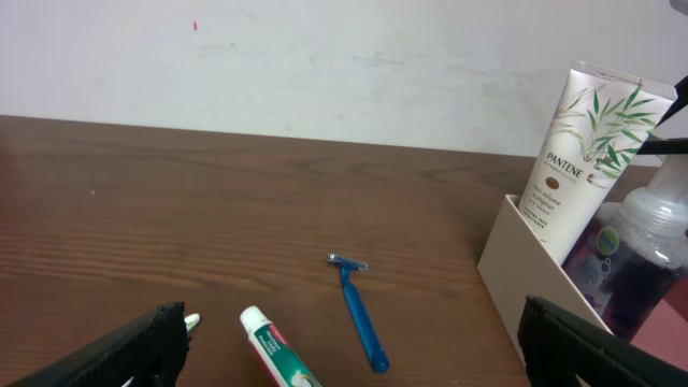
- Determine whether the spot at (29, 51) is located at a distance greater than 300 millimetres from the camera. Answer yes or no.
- yes
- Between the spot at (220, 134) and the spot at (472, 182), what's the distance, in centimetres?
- 42.4 centimetres
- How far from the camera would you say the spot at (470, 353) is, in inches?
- 11.1 inches
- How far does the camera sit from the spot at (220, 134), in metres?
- 0.600 metres
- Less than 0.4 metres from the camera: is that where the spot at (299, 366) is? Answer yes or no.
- yes
